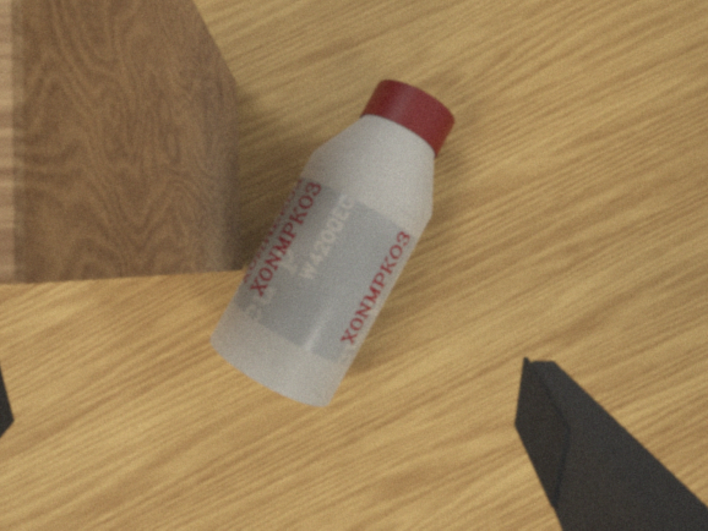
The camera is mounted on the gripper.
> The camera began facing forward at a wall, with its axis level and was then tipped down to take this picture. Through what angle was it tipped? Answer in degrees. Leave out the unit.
88
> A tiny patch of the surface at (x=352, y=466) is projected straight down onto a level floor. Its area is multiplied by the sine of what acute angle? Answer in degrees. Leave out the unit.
90
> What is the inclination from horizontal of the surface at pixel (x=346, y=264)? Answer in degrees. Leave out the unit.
13
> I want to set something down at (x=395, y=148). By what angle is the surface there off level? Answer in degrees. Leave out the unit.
26
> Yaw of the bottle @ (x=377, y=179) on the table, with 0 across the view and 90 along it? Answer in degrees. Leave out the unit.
61
